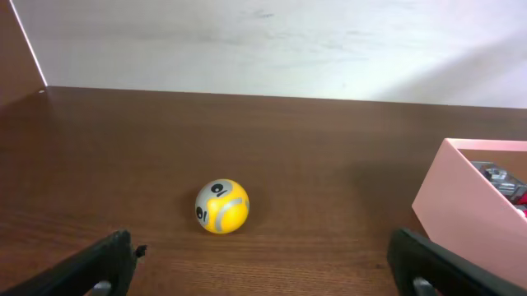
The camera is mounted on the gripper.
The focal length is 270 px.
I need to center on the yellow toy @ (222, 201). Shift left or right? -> Left
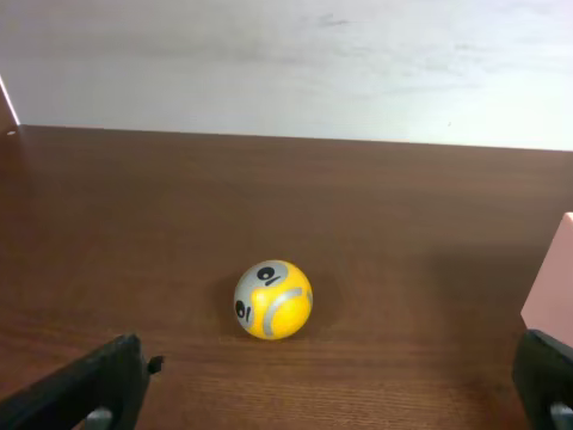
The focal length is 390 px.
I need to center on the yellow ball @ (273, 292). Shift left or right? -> Left
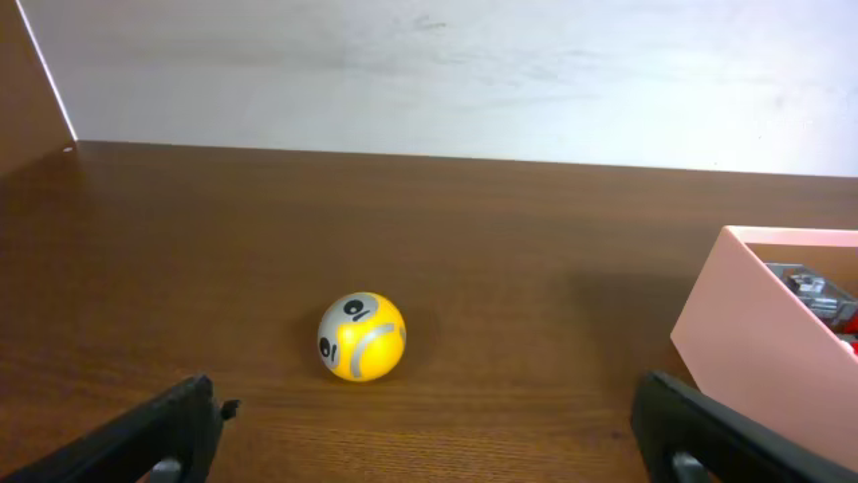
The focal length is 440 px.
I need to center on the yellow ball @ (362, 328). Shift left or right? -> Left
